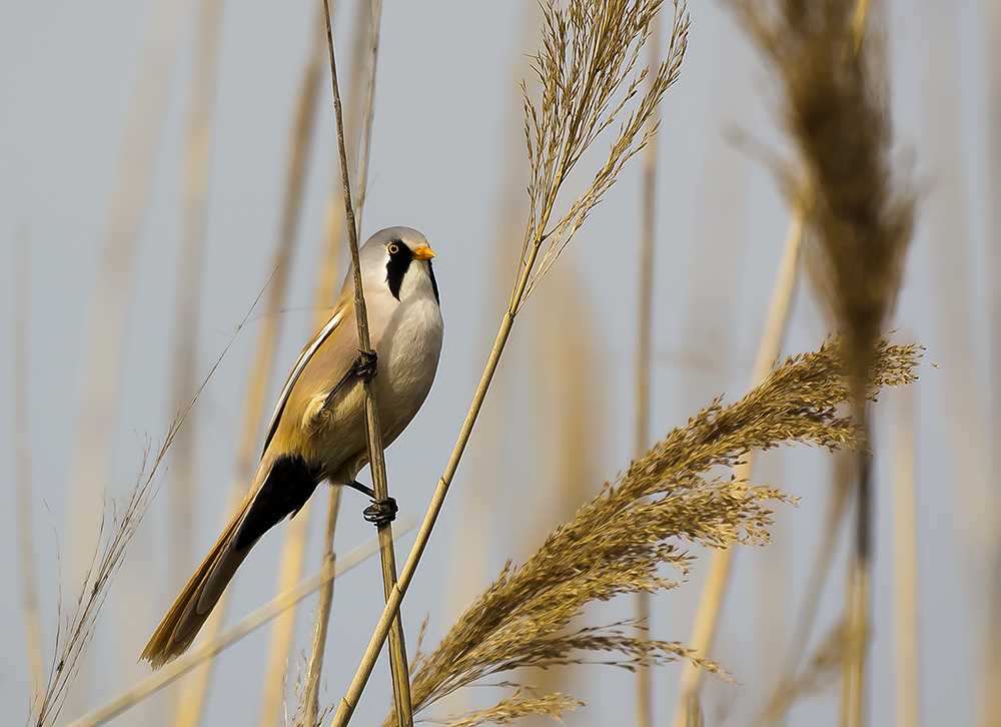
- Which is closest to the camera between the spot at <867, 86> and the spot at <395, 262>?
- the spot at <867, 86>
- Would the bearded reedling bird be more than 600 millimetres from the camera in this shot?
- nope
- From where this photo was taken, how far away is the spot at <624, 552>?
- roughly 307 millimetres
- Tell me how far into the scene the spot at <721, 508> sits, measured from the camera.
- roughly 304 millimetres
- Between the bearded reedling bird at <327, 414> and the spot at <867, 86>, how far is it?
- roughly 201 millimetres
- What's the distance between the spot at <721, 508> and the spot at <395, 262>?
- roughly 164 millimetres
